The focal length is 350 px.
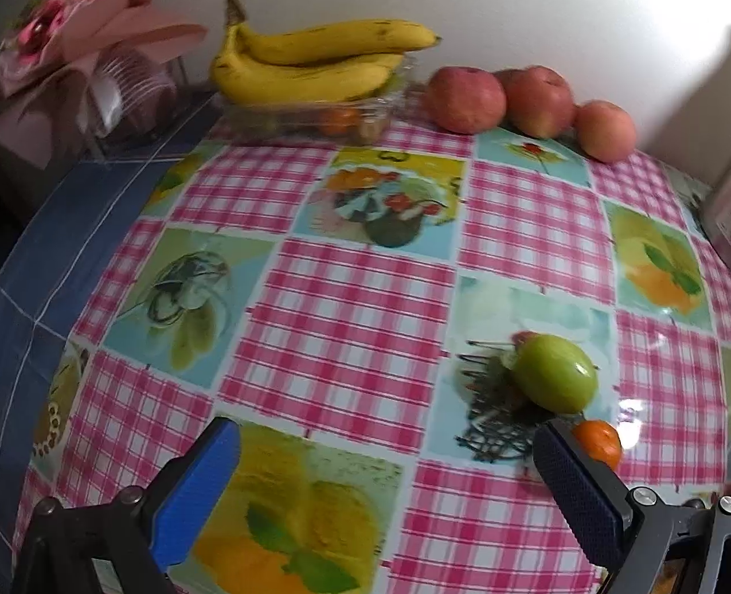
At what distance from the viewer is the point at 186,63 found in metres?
0.369

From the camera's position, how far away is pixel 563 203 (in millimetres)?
258

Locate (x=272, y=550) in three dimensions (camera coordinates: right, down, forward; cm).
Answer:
(-5.2, 13.5, 14.9)

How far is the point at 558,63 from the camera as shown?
0.914ft

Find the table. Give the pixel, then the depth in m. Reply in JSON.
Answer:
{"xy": [355, 315], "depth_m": 0.218}

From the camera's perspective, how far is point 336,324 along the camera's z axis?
0.707 ft

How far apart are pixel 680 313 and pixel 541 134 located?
0.717 feet

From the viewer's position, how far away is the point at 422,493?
0.162 metres

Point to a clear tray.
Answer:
[286,117]

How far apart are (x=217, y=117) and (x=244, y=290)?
10.91 inches

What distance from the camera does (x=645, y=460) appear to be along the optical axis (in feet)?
0.501

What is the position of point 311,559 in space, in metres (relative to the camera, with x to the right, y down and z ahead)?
(-0.031, 0.137, 0.146)

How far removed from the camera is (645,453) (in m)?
0.155

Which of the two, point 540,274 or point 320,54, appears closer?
point 540,274

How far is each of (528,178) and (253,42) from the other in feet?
0.968

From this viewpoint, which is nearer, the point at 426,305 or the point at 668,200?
the point at 426,305

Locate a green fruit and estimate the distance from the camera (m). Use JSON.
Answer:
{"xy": [553, 372], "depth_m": 0.158}

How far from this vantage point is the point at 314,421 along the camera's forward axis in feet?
0.610

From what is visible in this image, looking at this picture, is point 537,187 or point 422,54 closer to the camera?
point 537,187

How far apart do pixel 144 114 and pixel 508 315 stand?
1.518 feet

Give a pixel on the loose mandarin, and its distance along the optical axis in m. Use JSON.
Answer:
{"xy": [599, 444], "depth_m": 0.139}
